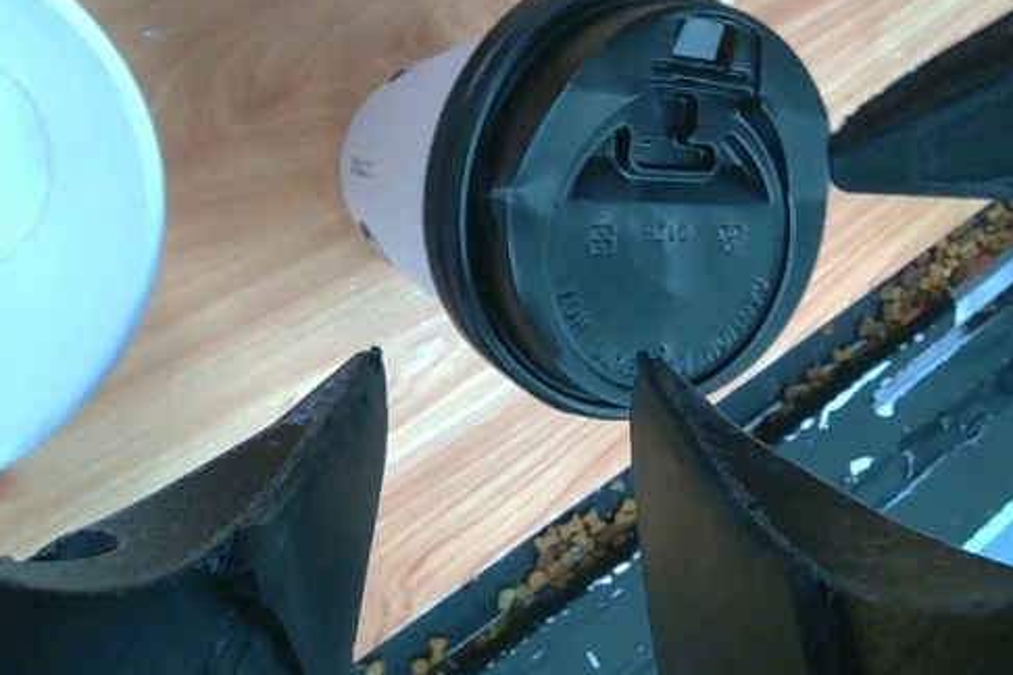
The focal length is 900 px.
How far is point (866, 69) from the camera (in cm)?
35.4
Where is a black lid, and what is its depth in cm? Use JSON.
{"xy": [626, 169], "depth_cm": 16.0}
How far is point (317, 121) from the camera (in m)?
0.257
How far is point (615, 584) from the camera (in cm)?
33.8
